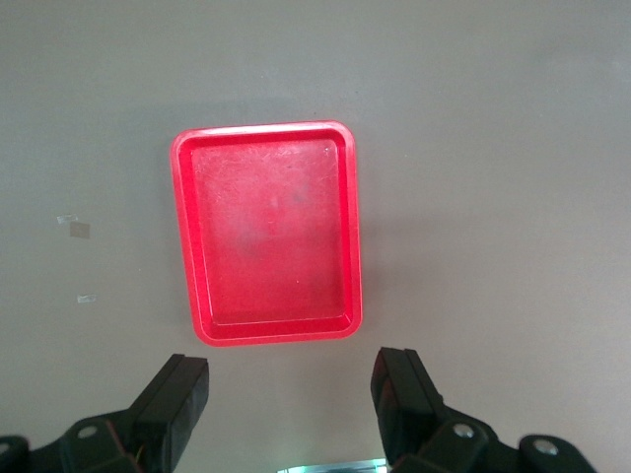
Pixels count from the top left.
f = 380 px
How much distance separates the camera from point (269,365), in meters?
Around 0.644 meters.
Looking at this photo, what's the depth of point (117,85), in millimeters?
Around 548 millimeters.
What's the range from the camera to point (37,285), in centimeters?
Around 60.6 centimeters.
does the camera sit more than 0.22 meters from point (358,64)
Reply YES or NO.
YES.
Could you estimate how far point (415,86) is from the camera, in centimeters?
Around 55.7 centimeters.
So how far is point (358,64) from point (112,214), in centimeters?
Around 43.4 centimeters.
